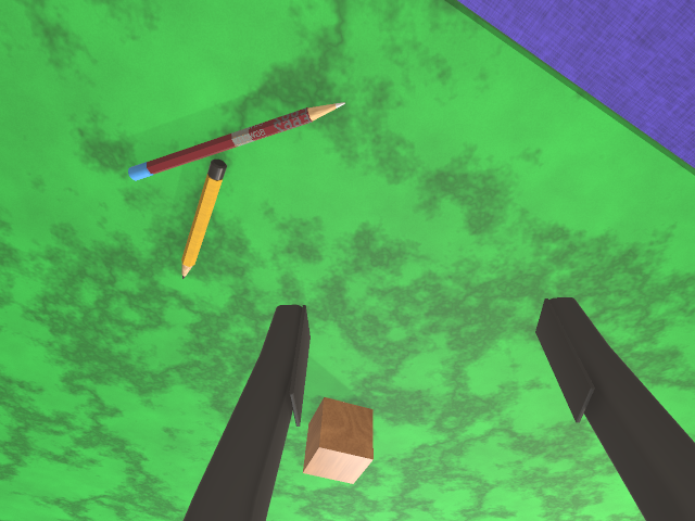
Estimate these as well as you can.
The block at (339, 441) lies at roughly 0.364 m from the camera.
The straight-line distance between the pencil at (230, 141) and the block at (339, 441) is 0.255 m.
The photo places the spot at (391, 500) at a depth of 0.512 m.
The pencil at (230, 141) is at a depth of 0.237 m.
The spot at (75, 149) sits 0.252 m from the camera.
